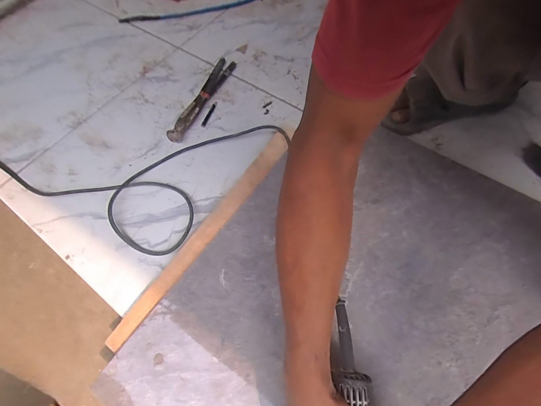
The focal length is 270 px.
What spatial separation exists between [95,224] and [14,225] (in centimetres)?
17.1

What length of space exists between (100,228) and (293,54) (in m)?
0.55

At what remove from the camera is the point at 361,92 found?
0.661 ft

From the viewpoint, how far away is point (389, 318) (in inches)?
14.36

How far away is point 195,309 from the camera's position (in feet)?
1.25

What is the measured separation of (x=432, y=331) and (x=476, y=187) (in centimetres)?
24.8

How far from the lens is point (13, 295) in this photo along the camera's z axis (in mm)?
488

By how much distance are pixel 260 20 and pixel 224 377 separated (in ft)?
2.66

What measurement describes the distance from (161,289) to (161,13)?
0.73m

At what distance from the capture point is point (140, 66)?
0.65 m

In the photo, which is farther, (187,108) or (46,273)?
(187,108)

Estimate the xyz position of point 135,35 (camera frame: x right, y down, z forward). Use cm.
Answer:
(-35.0, -43.4, 69.2)

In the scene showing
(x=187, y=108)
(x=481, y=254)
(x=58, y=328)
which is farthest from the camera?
(x=187, y=108)

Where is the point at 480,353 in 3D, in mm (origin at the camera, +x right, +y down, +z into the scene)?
(270, 193, 342)

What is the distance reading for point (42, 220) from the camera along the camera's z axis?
1.567 ft

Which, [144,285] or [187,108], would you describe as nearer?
[144,285]

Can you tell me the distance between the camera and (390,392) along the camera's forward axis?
327 mm

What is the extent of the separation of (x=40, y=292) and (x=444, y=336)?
64.5 centimetres

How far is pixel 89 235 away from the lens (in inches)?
18.17

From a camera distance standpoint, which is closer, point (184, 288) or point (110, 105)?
point (184, 288)

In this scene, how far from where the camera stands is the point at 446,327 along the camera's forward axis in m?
0.36

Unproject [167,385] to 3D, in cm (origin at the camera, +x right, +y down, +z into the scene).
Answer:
(-13.2, 23.5, 34.3)

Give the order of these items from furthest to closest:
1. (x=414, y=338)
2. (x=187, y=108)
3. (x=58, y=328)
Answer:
1. (x=187, y=108)
2. (x=58, y=328)
3. (x=414, y=338)
